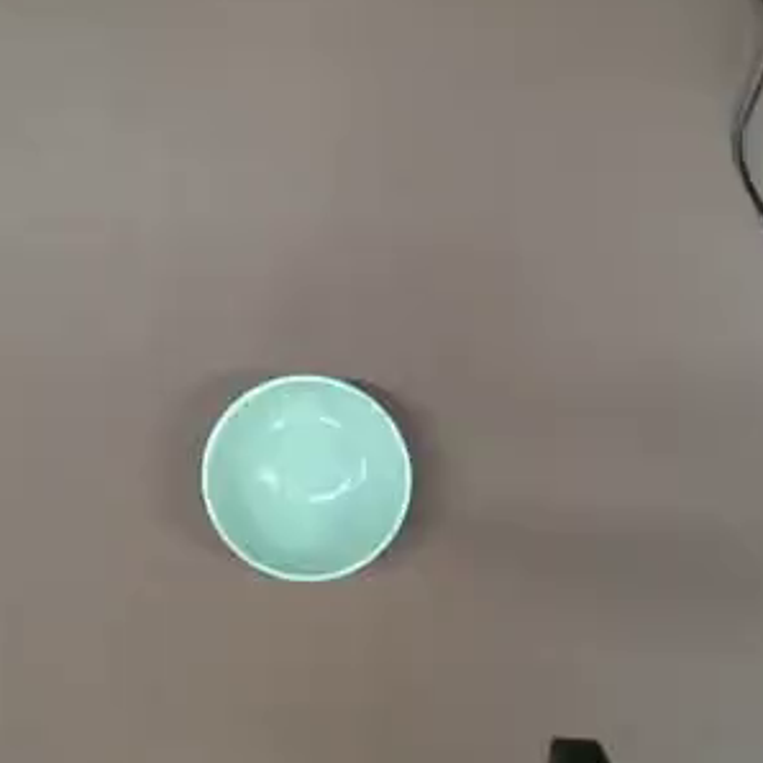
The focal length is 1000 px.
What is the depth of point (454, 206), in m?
0.60
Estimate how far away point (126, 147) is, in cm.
60.3
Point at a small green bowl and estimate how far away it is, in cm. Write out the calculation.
Pixel: (305, 467)
Opposite edges: (203, 478), (410, 478)
Size in pixels = 410 - 203 = 207 px
Real size: about 12.6 cm
Distance from the camera = focal length * real size / size in pixels = 1000 * 12.6 / 207 = 60.9 cm
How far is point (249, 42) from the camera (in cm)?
58.9
